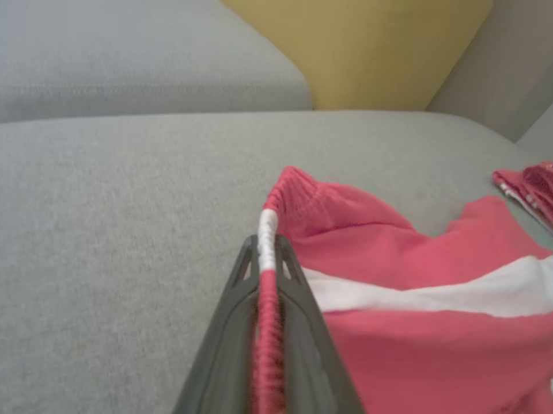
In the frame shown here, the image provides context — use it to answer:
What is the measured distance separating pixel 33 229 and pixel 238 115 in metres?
0.231

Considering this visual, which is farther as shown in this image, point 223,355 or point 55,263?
point 55,263

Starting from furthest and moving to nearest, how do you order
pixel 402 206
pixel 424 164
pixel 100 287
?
pixel 424 164, pixel 402 206, pixel 100 287

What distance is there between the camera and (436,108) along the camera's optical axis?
2.438 feet

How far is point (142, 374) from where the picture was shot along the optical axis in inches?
4.84

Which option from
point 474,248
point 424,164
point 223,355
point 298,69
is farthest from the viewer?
point 298,69

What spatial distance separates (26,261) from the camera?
144mm

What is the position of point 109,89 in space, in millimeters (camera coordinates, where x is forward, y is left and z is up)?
(383, 231, 164)

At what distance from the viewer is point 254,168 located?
0.251 meters

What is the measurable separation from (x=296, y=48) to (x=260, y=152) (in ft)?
1.660

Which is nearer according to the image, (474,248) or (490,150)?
(474,248)

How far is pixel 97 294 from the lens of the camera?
141 millimetres

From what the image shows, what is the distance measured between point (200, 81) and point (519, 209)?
1.532ft

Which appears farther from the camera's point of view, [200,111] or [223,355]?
[200,111]

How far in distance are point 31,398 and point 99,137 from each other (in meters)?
0.204

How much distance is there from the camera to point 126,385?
4.66 inches

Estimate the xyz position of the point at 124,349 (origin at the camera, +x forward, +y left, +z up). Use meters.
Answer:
(0.128, 0.073, -0.069)

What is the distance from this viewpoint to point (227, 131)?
0.293 meters

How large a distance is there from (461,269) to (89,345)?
220 mm

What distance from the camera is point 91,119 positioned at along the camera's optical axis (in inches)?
10.47

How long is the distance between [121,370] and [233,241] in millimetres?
94

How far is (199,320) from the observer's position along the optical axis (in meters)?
0.146

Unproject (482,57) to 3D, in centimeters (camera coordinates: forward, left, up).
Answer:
(64.3, -46.3, 33.8)
